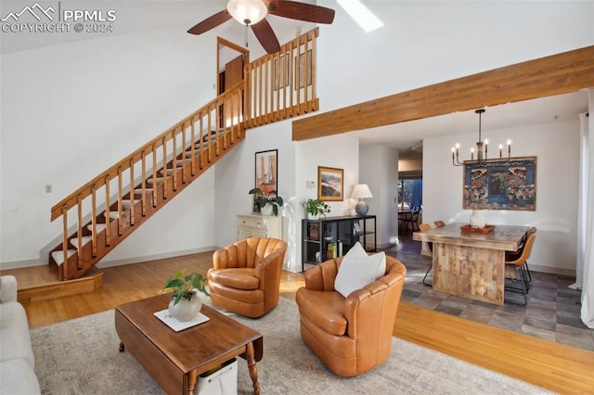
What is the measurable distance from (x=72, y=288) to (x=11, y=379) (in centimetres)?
285

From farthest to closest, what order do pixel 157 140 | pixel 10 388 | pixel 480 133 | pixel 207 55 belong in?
pixel 207 55
pixel 480 133
pixel 157 140
pixel 10 388

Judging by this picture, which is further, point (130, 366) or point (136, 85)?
point (136, 85)

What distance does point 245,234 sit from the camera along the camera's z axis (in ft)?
17.1

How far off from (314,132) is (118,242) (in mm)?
3388

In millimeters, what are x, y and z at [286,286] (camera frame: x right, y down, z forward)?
(-157, 1305, 4219)

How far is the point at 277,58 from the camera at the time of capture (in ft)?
16.5

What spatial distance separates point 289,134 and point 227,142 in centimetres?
142

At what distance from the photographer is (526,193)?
17.2 ft

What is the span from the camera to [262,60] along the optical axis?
541cm

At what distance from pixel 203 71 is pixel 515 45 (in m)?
5.88

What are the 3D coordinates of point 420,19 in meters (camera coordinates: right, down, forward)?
(1.45, -2.08, 3.34)

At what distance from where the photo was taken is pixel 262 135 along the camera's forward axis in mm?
5539

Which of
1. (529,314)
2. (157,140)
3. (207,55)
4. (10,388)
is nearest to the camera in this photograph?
(10,388)

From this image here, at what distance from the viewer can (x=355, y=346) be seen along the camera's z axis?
2.02 metres

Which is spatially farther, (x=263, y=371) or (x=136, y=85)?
(x=136, y=85)

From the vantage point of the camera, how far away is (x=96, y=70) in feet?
16.8

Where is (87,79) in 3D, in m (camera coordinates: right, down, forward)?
(-3.68, -2.08, 5.04)

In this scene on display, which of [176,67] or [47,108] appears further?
[176,67]

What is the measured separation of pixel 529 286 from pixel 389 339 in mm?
3352

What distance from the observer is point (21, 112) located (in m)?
4.48

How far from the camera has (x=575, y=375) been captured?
216cm

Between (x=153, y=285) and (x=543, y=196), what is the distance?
6.68 m
